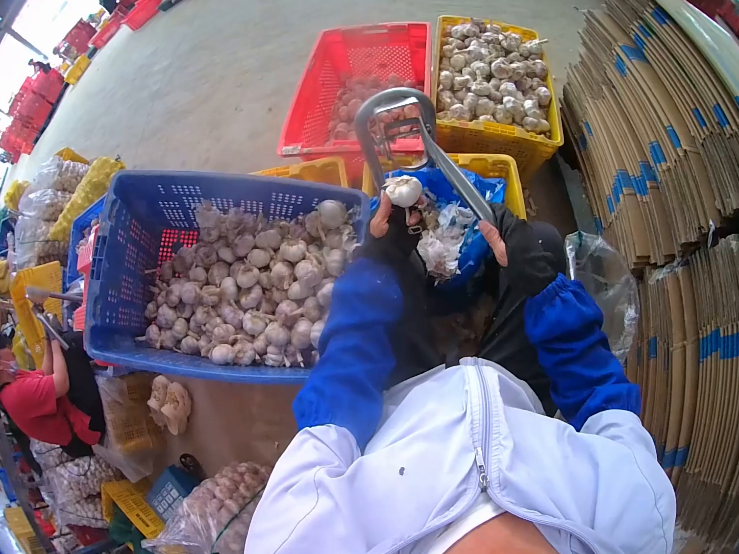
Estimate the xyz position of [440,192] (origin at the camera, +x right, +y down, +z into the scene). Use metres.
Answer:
(0.164, -0.196, 0.663)

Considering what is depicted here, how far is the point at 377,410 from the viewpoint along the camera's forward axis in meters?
0.355

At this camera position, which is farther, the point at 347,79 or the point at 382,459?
the point at 347,79

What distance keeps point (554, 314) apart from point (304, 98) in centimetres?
94.0

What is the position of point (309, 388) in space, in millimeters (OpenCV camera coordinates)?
(-75, 140, 356)

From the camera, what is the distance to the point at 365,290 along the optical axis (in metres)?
0.409

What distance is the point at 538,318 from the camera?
0.329 metres

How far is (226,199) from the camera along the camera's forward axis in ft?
2.106

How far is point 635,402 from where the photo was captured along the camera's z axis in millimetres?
247

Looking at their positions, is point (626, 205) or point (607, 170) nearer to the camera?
point (626, 205)

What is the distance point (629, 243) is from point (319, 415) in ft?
2.541

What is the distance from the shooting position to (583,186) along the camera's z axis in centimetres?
75.3

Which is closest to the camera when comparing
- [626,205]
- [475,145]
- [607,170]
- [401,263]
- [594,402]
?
[594,402]

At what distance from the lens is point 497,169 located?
682mm

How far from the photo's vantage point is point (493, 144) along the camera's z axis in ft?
2.611

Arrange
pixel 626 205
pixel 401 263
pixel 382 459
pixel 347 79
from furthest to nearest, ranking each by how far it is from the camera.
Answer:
pixel 347 79 → pixel 626 205 → pixel 401 263 → pixel 382 459

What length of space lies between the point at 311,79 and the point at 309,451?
1.043 m

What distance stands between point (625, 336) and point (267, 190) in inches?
30.92

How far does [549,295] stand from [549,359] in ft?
0.305

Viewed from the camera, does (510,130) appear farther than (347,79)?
No

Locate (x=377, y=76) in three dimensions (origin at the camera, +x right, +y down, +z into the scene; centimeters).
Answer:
(3.3, -80.8, 102.0)

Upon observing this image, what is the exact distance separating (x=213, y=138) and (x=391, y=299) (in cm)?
137.1

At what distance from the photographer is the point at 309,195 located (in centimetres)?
63.6
